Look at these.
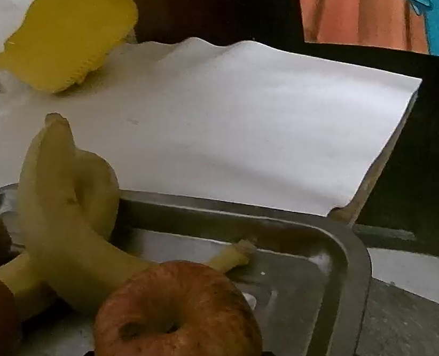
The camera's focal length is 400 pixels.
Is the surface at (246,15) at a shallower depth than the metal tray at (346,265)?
No.
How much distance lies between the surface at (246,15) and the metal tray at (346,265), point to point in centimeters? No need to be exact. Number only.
67
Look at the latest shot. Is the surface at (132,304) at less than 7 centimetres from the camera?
No.
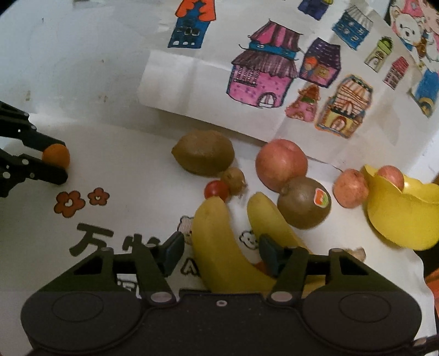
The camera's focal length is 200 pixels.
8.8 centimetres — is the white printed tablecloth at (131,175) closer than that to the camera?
No.
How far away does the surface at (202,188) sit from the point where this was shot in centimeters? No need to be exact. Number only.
22
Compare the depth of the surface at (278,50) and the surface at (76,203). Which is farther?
surface at (278,50)
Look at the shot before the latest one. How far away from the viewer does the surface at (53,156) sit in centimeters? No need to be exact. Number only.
21
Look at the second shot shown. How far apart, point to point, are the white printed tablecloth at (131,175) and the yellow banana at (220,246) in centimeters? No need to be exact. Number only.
12
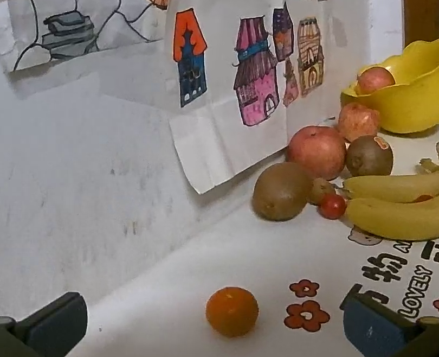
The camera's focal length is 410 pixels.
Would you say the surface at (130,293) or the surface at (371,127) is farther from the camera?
surface at (371,127)
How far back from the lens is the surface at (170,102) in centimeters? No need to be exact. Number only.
32
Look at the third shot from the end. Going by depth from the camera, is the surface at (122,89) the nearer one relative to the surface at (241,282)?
No.
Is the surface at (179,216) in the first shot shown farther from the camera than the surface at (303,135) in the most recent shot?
No.
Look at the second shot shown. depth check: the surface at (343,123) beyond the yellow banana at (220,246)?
Yes.
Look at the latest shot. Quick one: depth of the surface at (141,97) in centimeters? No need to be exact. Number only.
29
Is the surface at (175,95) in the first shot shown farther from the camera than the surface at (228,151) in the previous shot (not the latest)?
Yes.
